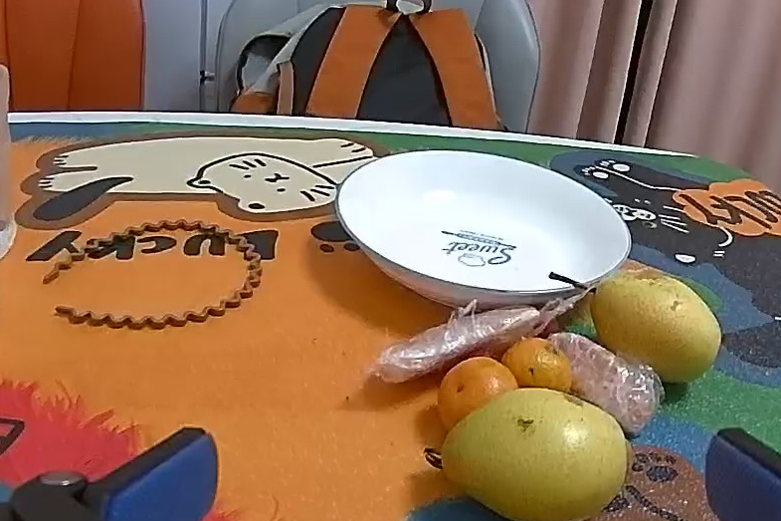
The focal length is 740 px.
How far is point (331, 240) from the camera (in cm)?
53.3
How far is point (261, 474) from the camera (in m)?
0.33
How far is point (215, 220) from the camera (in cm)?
53.1
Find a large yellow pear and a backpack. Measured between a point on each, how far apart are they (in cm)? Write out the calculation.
Large yellow pear: pixel (652, 319), depth ≈ 41.0 cm
Backpack: pixel (398, 63), depth ≈ 98.0 cm
Gap across the image ≈ 35.6 cm
Depth gap = 98.0 − 41.0 = 57.0 cm
Straight-line distance = √(gap across the image² + depth gap²) = √(35.6² + 57.0²) = 67.2 cm
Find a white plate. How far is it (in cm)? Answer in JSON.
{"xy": [459, 225], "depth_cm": 56.2}
